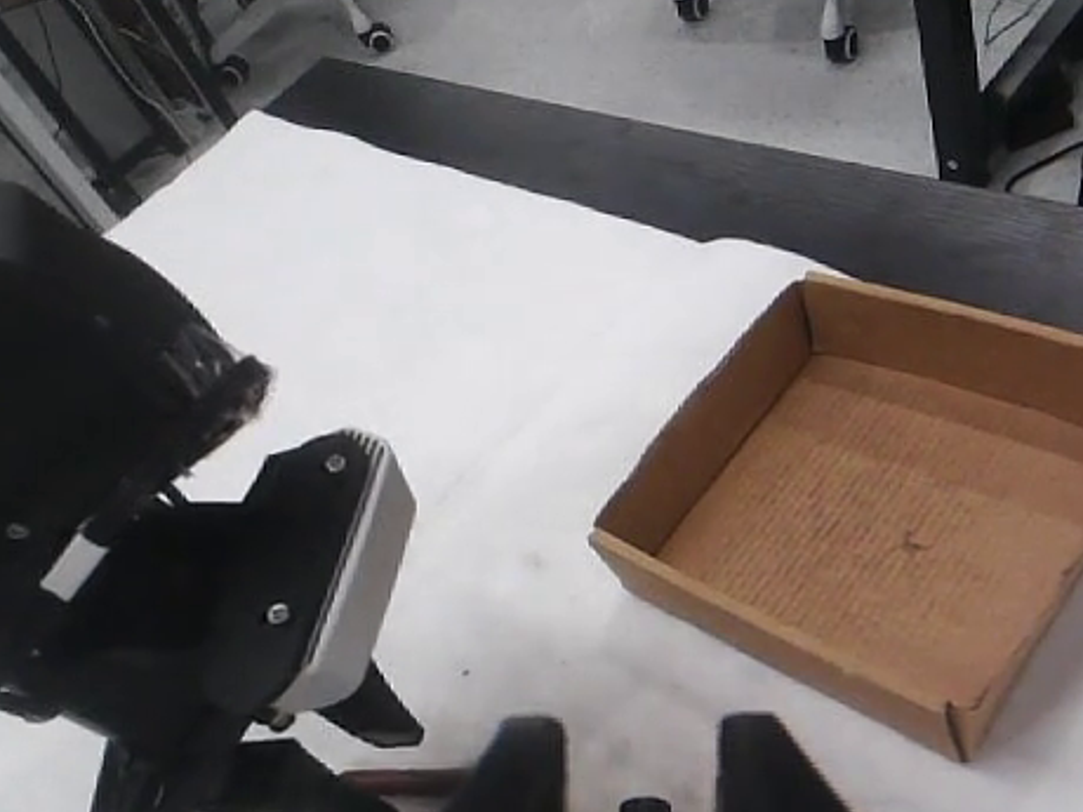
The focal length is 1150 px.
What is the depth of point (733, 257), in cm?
56.4
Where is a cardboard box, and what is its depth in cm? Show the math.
Pixel: (879, 500)
Endpoints: (782, 670), (969, 308)
Apparent span = sqrt((969 - 782)^2 + (670 - 308)^2) = 407 px
True span: about 15.9 cm
Depth = focal length * true span / apparent span = 1150 * 15.9 / 407 = 44.9 cm
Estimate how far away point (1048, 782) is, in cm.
36.4
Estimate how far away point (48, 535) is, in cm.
27.0
